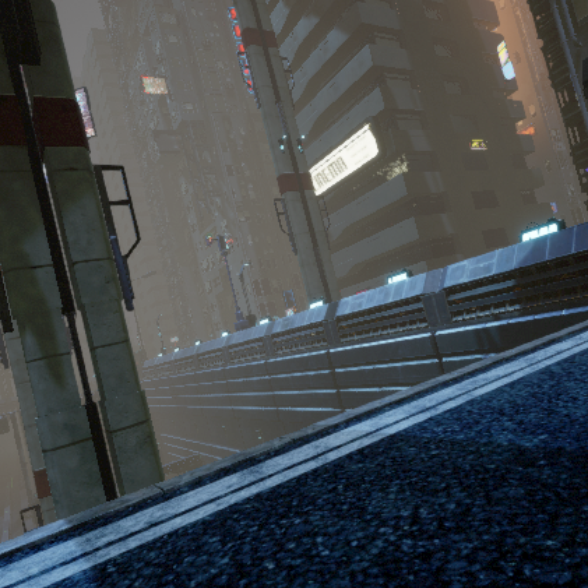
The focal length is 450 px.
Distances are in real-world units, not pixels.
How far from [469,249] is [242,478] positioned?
108 feet

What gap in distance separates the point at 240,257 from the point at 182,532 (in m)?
53.4

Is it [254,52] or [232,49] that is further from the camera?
[232,49]

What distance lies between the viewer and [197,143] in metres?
59.9

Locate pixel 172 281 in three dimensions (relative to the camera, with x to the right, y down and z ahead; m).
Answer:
(-19.20, -1.82, 68.73)

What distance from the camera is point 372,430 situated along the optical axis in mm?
3790

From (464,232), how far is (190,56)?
43.7 metres

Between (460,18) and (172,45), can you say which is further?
(172,45)

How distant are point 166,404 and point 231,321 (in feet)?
72.1

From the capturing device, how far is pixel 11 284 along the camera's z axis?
8328mm

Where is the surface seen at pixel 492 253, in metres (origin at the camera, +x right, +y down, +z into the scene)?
(6.29, -1.24, 15.12)

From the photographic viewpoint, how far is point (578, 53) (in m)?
21.7

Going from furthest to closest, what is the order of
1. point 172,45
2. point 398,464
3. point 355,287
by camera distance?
point 172,45 > point 355,287 > point 398,464

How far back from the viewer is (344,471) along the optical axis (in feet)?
9.53

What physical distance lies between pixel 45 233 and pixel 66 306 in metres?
1.55

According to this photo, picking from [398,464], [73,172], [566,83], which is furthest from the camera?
[566,83]

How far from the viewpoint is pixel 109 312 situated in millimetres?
9223

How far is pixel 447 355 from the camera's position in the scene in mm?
16007

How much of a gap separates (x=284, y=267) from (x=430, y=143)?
28649 millimetres

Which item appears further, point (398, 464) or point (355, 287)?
point (355, 287)

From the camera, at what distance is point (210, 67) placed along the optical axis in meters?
57.9

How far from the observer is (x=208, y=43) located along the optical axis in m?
58.3

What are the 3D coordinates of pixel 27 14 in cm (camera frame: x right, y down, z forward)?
(-562, -584, 930)
